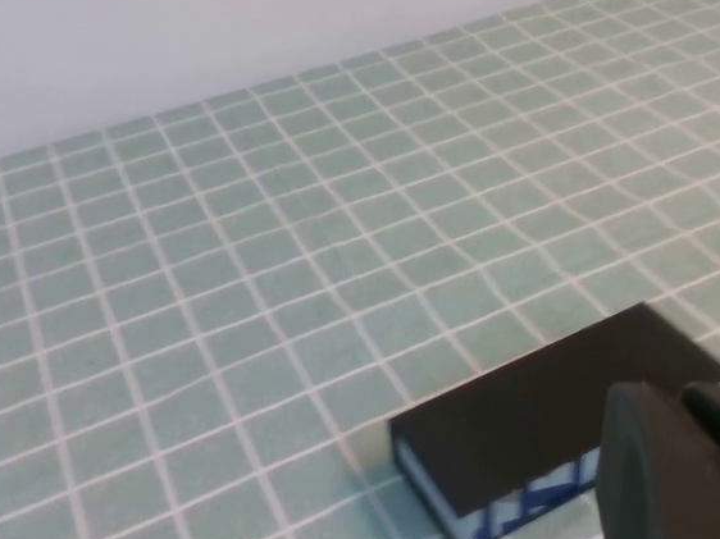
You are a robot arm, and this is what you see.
* **the spot at 716,133 distance from lens:** 62.4 cm
* **further back: the spot at 324,315 or the spot at 101,183:** The spot at 101,183
* **depth reading for the spot at 55,151:** 71.8 cm
* **the spot at 378,182 z distance from camera:** 63.0 cm
* **depth to the spot at 245,407:** 46.7 cm
* **the spot at 281,520 camera distance:** 40.7 cm
